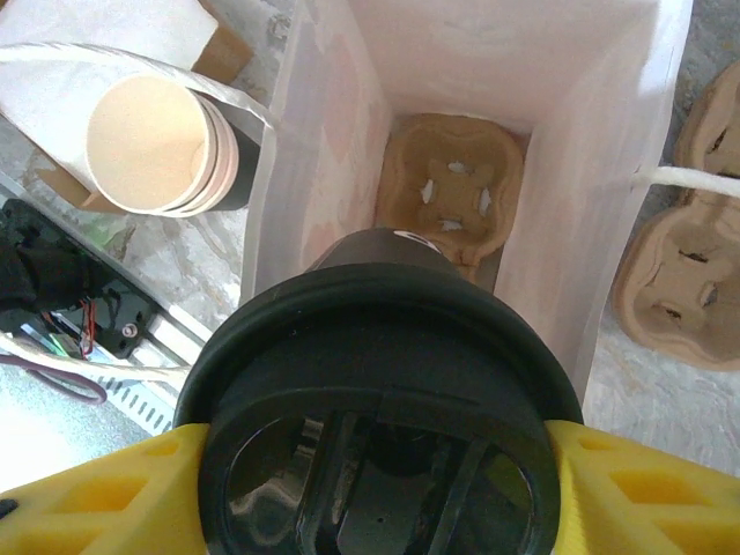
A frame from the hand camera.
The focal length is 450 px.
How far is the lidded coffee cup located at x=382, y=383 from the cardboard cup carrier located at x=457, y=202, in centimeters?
roughly 32.2 cm
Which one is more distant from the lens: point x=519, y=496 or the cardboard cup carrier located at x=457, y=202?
the cardboard cup carrier located at x=457, y=202
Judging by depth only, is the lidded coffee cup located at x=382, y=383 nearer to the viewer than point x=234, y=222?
yes
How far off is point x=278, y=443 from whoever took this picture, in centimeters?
roughly 7.9 cm
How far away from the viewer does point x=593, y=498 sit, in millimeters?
roughly 69 mm
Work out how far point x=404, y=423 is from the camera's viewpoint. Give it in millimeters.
roughly 72 mm
